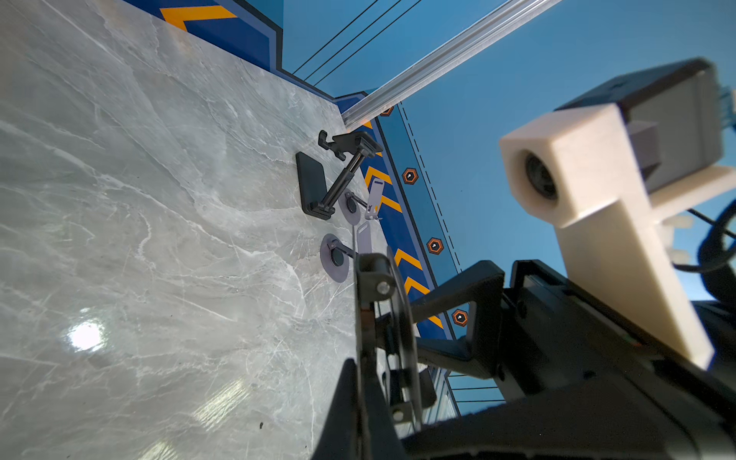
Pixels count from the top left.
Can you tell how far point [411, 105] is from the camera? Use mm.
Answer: approximately 696 millimeters
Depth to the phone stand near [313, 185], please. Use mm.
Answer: approximately 473 millimeters
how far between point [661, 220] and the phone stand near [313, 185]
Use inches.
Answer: approximately 17.2 inches
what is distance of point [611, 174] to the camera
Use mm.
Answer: approximately 76 millimeters
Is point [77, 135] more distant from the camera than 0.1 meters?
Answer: yes
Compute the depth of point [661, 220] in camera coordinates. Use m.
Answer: approximately 0.080 meters
